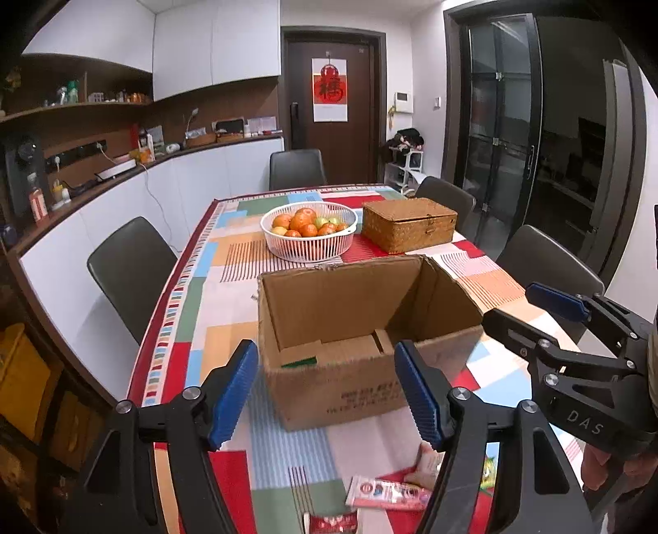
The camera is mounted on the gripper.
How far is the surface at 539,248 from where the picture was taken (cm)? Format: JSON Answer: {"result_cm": 53.9}
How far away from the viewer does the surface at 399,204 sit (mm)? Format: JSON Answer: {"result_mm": 679}
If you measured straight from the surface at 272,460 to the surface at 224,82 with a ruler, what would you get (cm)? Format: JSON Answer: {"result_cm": 207.4}
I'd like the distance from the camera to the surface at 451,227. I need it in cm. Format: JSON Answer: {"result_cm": 66.3}
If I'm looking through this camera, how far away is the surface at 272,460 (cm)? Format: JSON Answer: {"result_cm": 24.5}
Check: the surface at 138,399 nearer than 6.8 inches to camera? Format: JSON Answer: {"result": false}
